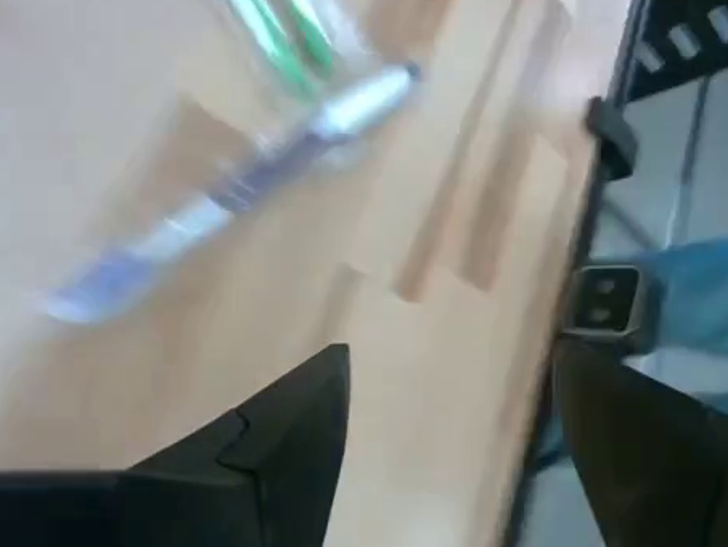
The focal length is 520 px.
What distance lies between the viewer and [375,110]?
0.232 m

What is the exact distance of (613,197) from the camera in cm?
34.6

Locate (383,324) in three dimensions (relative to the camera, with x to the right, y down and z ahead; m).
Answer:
(0.009, 0.023, 0.239)

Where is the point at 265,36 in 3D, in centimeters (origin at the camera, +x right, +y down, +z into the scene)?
(-4.0, -9.8, 21.9)

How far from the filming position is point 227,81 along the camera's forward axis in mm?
212

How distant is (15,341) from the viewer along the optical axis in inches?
6.67

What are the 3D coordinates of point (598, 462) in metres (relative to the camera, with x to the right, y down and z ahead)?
(0.039, 0.032, 0.084)

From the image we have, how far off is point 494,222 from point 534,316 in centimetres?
6.0

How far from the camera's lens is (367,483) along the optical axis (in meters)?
0.228

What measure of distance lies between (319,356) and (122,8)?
16.6 cm

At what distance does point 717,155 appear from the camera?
2019 mm

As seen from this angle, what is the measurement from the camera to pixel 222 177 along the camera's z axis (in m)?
0.207

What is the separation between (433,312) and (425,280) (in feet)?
0.054

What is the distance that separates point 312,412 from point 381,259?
0.169 metres

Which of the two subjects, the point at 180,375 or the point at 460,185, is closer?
the point at 180,375

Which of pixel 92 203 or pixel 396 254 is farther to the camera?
pixel 396 254

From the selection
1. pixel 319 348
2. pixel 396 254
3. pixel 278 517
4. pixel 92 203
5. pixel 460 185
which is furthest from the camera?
pixel 460 185

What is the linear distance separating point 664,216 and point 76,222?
1.984 meters

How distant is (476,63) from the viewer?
28.5 cm

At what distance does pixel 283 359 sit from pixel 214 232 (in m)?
0.057

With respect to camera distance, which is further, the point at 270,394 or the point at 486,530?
the point at 486,530

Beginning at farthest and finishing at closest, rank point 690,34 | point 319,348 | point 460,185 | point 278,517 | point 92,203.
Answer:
point 690,34
point 460,185
point 319,348
point 92,203
point 278,517

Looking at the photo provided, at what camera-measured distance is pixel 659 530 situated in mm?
67
